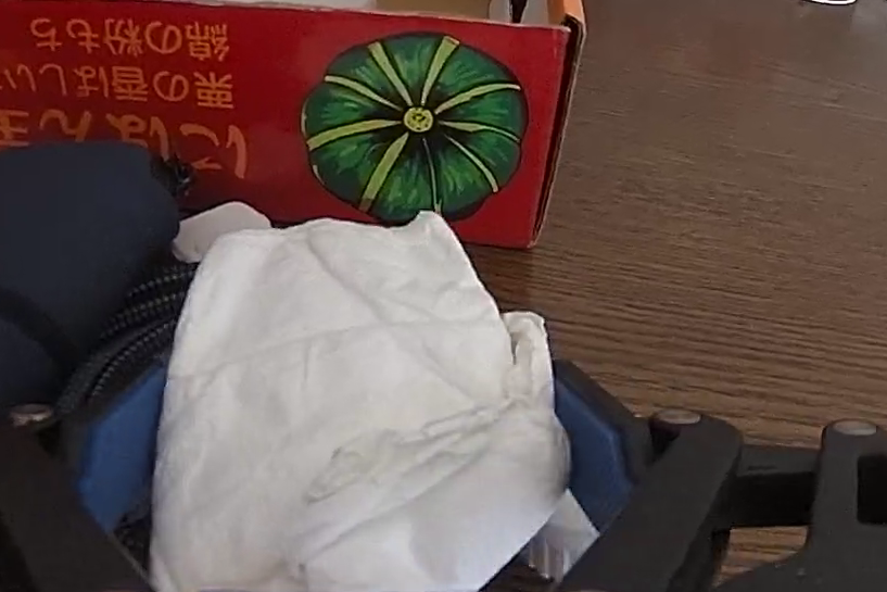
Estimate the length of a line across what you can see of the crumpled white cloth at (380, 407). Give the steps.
Actual size ≈ 6.4 cm
Edges: (159, 431), (554, 389)
Apparent size = √((554 − 159)² + (431 − 389)²) = 397 px
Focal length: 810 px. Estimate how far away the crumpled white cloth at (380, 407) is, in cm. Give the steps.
Distance from the camera = focal length × actual size / apparent size = 810 × 6.4 / 397 = 13.1 cm
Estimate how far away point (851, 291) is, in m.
0.218
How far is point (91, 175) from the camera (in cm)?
18.9
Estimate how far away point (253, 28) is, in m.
0.202
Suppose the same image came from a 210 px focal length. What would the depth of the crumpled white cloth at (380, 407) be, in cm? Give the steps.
Distance from the camera = focal length × actual size / apparent size = 210 × 6.4 / 397 = 3.4 cm
